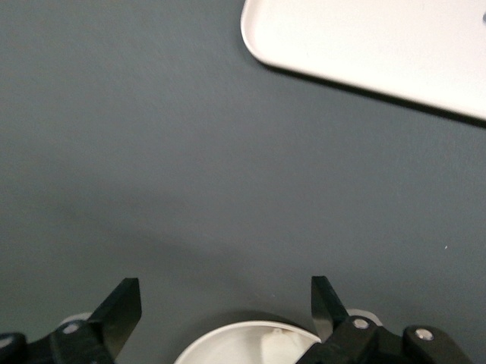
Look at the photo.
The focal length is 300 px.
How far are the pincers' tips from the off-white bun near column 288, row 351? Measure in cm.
About 14.7 cm.
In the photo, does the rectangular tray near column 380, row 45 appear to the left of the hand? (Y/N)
N.
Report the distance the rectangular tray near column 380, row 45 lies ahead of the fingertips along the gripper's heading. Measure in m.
About 0.096 m.
